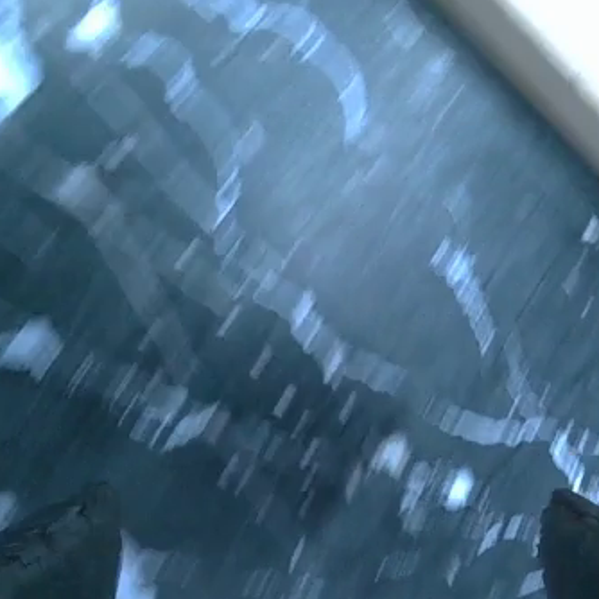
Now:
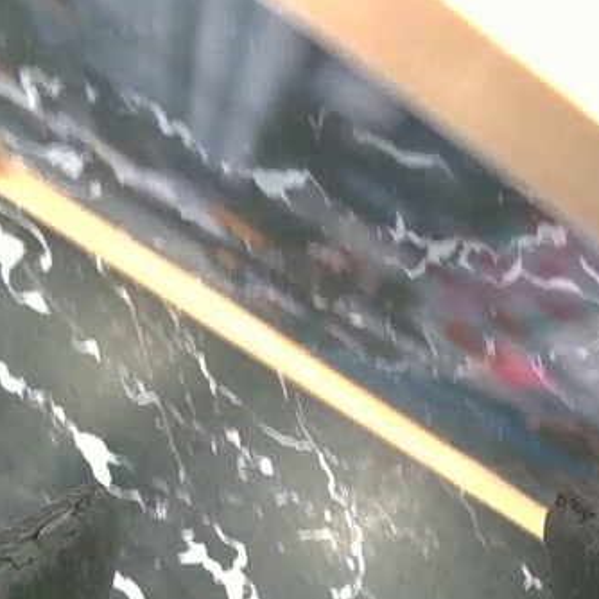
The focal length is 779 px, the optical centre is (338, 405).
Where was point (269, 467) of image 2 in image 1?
[465, 489]
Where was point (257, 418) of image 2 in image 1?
[435, 404]
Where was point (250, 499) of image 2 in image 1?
[433, 555]
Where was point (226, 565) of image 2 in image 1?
out of view
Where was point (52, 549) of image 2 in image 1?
on the gripper
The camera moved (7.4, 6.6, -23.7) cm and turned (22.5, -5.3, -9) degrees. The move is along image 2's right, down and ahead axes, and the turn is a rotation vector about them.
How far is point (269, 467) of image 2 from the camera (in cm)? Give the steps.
Same point in image 1: (465, 489)
Lens distortion: small
Without the rotation = (465, 489) rotated by (-22.5, 5.3, 9) degrees = (520, 865)
Disparity in y = 865 - 467 = 398 px
Pixels from centre = 865 - 405 = 460 px
Depth = (focal length * move down - pixels from centre * move ahead) / disparity = (779 * 6.6 - 460 * (-23.7)) / 398 = (5141.4 - (-10902)) / 398 = 16043.4 / 398 = 40.3 cm
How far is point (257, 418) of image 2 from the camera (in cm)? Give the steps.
Same point in image 1: (435, 404)
Lens distortion: small
Without the rotation = (435, 404) rotated by (-22.5, 5.3, 9) degrees = (495, 752)
Disparity in y = 752 - 418 = 334 px
Pixels from centre = 752 - 405 = 347 px
Depth = (focal length * move down - pixels from centre * move ahead) / disparity = (779 * 6.6 - 347 * (-23.7)) / 334 = (5141.4 - (-8223.9)) / 334 = 13365.3 / 334 = 40.0 cm
